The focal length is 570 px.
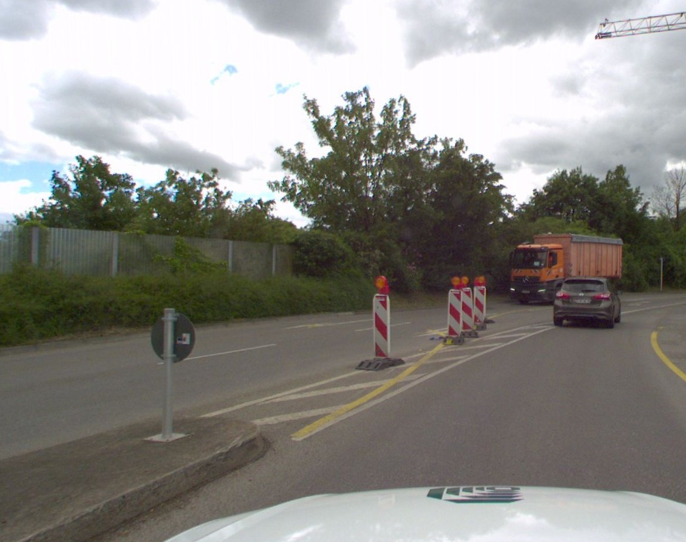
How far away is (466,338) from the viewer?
1291 centimetres

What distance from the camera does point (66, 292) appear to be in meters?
14.7

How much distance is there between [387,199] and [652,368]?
21067 mm

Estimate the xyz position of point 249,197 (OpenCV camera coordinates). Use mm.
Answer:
(-3201, -2652, 22165)

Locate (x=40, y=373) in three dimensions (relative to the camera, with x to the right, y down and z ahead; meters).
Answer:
(-4.43, 1.53, 9.85)

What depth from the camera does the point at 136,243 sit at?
17854mm

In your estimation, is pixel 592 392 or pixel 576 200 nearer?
pixel 592 392

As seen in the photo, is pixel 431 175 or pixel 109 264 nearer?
pixel 109 264

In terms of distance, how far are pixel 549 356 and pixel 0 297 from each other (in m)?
11.4

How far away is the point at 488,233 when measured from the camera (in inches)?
1254

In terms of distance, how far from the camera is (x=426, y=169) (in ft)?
102

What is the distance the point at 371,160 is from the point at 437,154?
4923 millimetres

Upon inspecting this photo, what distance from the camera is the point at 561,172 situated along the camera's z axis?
49.3 meters

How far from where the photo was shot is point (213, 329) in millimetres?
16476

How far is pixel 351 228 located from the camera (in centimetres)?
2930

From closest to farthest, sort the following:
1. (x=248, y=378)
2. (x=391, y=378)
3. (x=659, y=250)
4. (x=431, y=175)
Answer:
(x=391, y=378) → (x=248, y=378) → (x=431, y=175) → (x=659, y=250)

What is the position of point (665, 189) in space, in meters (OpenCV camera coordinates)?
(32.86, -8.35, 52.74)

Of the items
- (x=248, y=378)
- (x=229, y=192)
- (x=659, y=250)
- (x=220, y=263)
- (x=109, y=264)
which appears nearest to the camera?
(x=248, y=378)

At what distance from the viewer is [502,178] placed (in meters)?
37.5

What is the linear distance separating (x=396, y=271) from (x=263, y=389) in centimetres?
2028

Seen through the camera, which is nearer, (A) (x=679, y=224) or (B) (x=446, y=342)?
(B) (x=446, y=342)

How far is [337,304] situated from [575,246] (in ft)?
50.0

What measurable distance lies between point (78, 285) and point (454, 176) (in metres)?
17.9
